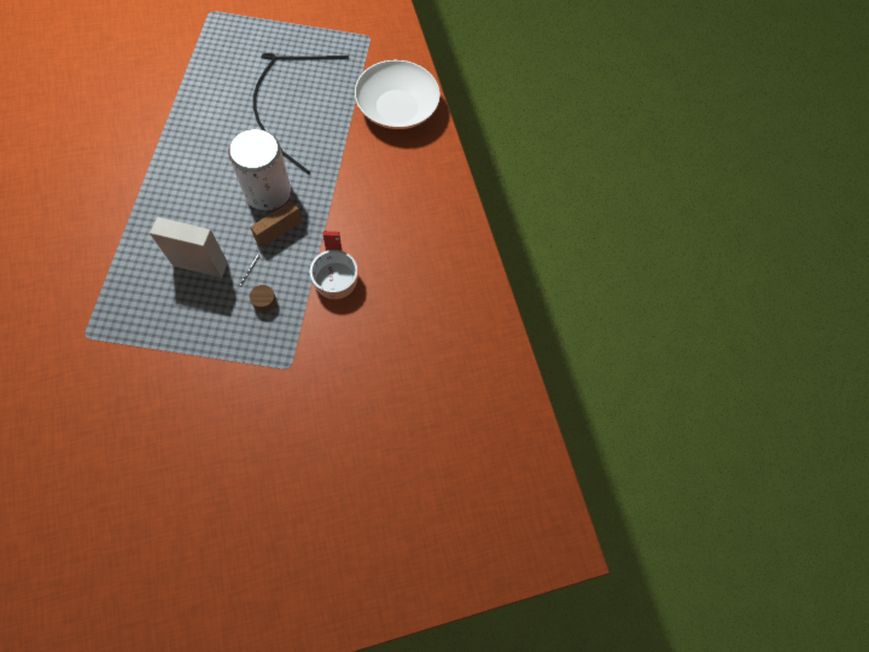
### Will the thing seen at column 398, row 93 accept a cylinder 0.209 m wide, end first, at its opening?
No

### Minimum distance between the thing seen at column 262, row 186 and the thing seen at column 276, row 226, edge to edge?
0.023 m

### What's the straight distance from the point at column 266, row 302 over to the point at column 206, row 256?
0.102 m

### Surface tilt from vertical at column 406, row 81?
56 deg

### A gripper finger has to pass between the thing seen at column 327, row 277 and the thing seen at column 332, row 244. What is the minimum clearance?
0.007 m

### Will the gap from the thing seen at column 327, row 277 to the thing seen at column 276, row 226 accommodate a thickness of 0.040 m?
Yes

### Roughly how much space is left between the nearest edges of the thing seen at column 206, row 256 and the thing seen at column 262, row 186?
0.100 m

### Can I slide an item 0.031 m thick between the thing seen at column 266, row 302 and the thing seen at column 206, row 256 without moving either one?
Yes

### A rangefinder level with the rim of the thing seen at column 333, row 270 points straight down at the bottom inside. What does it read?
0.030 m

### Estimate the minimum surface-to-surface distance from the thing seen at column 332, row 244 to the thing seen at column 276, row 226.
0.065 m

